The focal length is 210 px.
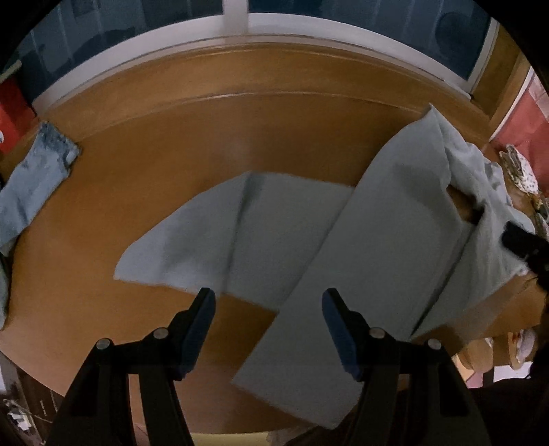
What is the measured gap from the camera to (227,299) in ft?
0.54

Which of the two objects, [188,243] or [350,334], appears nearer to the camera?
[350,334]

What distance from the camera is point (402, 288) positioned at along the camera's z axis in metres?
0.17

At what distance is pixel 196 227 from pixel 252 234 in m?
0.05

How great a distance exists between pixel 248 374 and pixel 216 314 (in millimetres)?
56

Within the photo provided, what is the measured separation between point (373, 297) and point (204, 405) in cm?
17.2

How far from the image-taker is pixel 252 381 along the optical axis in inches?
5.36

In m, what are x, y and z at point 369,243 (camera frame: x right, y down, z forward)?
(0.092, 0.008, 0.182)

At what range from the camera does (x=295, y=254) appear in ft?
0.59

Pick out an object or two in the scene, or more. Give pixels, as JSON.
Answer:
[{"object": "dark window", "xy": [343, 13]}, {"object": "spotted folded fabric", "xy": [521, 171]}, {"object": "red panel", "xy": [525, 126]}]

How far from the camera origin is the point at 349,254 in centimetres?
17.8

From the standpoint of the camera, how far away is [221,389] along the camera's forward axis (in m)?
0.13

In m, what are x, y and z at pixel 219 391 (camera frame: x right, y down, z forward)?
(-0.041, 0.127, 0.131)

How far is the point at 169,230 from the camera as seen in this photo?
7.21 inches

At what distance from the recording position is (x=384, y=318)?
156 millimetres

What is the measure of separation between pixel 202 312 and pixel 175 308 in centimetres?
8.3
